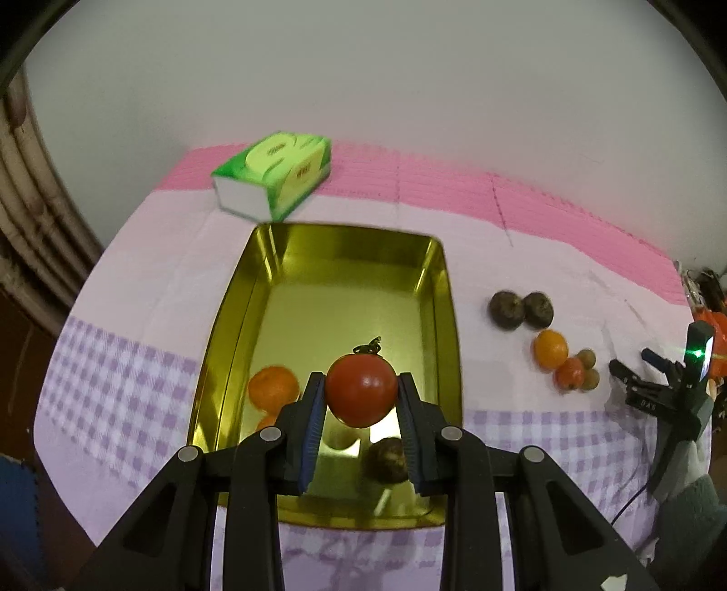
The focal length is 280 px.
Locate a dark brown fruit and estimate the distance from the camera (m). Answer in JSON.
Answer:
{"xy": [386, 459], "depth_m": 0.172}

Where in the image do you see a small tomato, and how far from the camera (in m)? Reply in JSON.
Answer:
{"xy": [570, 373], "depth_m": 0.211}

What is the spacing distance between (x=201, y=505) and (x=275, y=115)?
1.683 feet

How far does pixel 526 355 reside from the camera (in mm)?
244

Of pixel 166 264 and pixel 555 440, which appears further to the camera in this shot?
pixel 166 264

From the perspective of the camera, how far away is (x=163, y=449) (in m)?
0.171

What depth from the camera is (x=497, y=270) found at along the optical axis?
0.982ft

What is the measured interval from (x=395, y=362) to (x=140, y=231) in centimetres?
38.9

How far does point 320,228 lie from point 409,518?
25.6cm

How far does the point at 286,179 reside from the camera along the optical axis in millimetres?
281

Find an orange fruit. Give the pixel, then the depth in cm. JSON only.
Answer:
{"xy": [272, 388], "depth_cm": 18.3}

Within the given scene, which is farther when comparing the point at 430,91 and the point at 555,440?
the point at 430,91

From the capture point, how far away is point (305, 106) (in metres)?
0.363

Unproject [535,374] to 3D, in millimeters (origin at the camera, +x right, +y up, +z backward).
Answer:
(172, -64, -233)

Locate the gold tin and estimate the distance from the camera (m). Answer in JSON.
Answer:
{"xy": [443, 291], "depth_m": 0.230}

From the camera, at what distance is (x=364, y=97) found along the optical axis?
342 mm

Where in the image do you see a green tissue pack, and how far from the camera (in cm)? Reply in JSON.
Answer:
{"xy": [272, 179], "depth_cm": 26.5}

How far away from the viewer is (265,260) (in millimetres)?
271

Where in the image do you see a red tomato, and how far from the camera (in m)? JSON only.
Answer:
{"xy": [361, 395], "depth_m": 0.103}

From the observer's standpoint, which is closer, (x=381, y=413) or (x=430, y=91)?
(x=381, y=413)

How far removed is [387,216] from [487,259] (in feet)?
0.435

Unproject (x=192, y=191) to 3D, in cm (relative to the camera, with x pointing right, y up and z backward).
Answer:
(-26.0, 18.2, -34.7)

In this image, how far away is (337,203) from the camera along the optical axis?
1.113 feet
